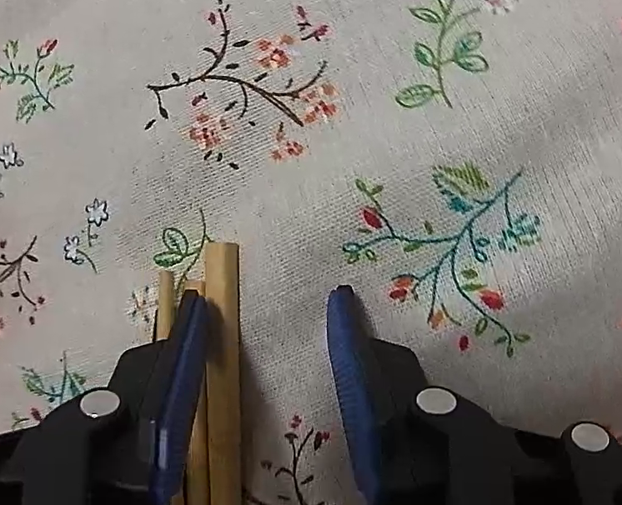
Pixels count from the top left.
Distance of point 32,346 relative to point 314,326, in cm? Roughly is fine.

10

Distance of point 135,102 relative to point 152,269, in cm? Roughly is fine.

5

Distance of point 423,415 relative to point 613,170, in cm? Roughly is fine.

7

How far does the camera sit from point 135,102, in cm? Roughly is fine.

15

In this picture, how far from the camera is point 423,415, in cm? Roughly is fine.

8

Point 613,170 is how far from the camera, in cm? Roughly is fine.

11

